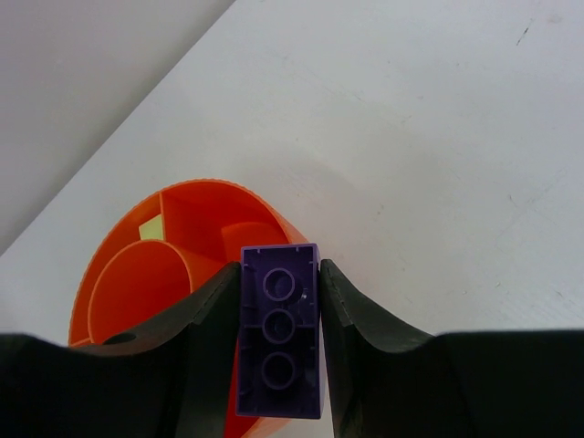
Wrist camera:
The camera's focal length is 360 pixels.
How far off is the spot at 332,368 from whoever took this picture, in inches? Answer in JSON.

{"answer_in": 3.8}

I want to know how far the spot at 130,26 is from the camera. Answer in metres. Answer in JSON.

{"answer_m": 0.373}

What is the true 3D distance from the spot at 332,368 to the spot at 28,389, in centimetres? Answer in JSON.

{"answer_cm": 7.6}

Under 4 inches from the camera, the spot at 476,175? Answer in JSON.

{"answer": false}

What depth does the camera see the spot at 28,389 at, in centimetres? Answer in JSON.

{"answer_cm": 3.5}

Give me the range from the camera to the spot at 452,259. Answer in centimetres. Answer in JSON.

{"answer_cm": 23.3}

